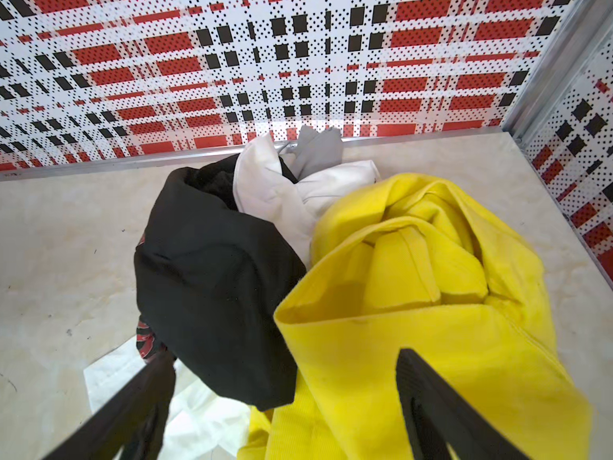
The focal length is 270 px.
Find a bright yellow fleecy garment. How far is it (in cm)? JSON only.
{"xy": [425, 276], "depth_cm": 20.3}
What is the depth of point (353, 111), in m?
0.484
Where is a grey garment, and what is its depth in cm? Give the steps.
Pixel: (316, 150)
Opposite edges: (292, 152), (342, 152)
Apparent size = 342 − 292 = 50 px
Real size ≈ 8.7 cm
Depth = focal length × real size / apparent size = 270 × 8.7 / 50 = 47.0 cm
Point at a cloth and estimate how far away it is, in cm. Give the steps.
Pixel: (218, 268)
Opposite edges: (160, 193), (292, 398)
Apparent size = √((292 − 160)² + (398 − 193)²) = 244 px
Real size ≈ 18.6 cm
Depth = focal length × real size / apparent size = 270 × 18.6 / 244 = 20.6 cm
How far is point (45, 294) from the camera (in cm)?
38.7
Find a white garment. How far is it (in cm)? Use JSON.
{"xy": [271, 198], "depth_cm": 27.5}
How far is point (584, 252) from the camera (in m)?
0.325
